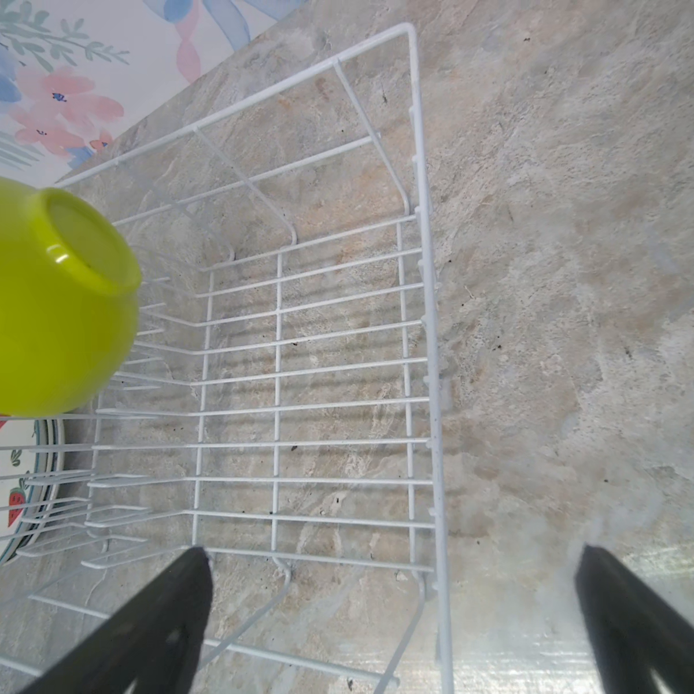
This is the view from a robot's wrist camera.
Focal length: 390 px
- Relative to the gripper's current aim, how far over and up or down is the glossy lime-green round bowl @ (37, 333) (centimetres)?
- Left 14.4 cm; up 2.1 cm
- Left/right offset of the dish rack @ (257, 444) with respect to the end effector (centimetres)?
- Left 11.6 cm
- How much does the wrist need to advance for the fingertips to be even with the dish rack (centimetres)?
- 20.6 cm
